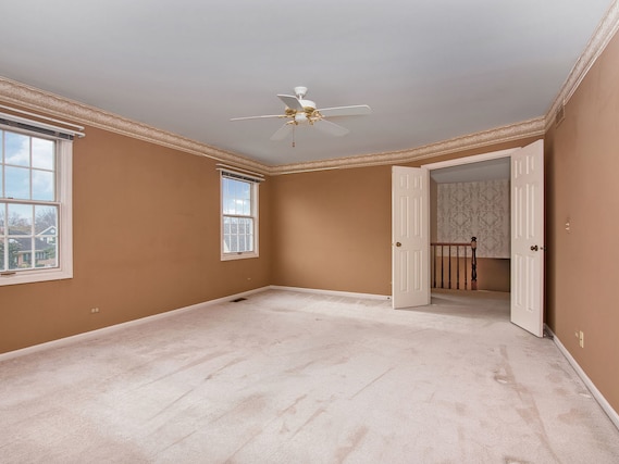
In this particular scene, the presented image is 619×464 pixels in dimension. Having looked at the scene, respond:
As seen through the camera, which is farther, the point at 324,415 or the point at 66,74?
the point at 66,74

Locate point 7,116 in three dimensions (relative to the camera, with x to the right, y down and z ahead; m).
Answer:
(-2.73, -1.04, 2.93)

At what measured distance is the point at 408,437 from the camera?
76.5 inches

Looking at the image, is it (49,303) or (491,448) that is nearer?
(491,448)

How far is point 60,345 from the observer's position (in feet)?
11.0

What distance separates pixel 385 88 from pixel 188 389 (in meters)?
3.11

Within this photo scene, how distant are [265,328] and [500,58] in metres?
3.53

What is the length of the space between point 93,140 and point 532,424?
464cm

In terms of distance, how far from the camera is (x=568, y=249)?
3222 millimetres

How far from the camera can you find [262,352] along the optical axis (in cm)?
327

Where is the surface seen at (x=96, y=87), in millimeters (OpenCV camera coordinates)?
(-2030, -1375, 3123)

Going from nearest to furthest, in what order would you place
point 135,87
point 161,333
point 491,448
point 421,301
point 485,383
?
point 491,448 → point 485,383 → point 135,87 → point 161,333 → point 421,301

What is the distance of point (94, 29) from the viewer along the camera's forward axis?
7.34 ft

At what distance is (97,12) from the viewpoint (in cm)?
206

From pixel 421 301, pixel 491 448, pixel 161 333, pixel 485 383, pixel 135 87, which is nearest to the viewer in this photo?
pixel 491 448

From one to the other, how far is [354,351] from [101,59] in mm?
3372

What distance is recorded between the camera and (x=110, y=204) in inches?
152

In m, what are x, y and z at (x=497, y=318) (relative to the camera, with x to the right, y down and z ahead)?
(2.50, 1.16, 4.60)

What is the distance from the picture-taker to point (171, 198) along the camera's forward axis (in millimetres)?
4677

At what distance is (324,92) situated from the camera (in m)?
3.28

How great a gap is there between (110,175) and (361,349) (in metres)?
3.43

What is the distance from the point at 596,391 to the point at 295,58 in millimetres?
3226

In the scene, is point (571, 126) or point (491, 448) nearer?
point (491, 448)
